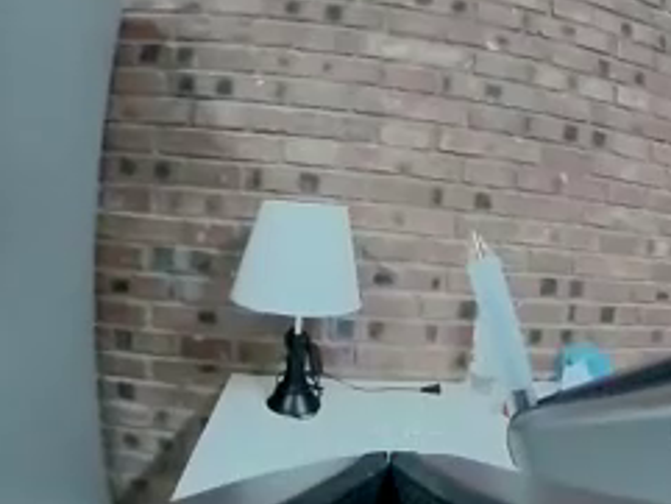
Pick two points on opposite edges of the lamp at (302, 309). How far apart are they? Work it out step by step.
Real size ≈ 15.8 cm
Opposite edges: (251, 309), (354, 309)
Size in the image = 354 − 251 = 103 px
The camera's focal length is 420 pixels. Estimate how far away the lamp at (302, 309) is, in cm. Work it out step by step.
Depth = focal length × real size / size in the image = 420 × 15.8 / 103 = 64.4 cm
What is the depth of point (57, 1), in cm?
46.6
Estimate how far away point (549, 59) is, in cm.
85.9
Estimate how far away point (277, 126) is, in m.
0.794
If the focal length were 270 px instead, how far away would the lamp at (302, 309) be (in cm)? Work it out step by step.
Depth = focal length × real size / size in the image = 270 × 15.8 / 103 = 41.4 cm
